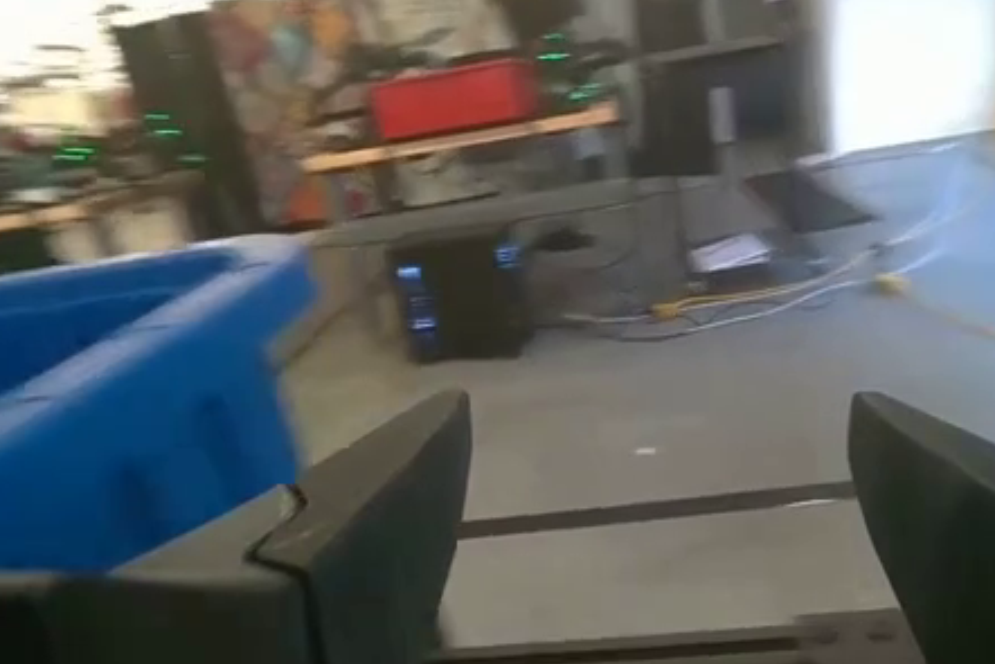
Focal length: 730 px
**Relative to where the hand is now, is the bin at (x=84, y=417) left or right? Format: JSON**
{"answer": "left"}

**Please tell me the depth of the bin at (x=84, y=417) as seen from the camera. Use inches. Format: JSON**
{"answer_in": 5.4}

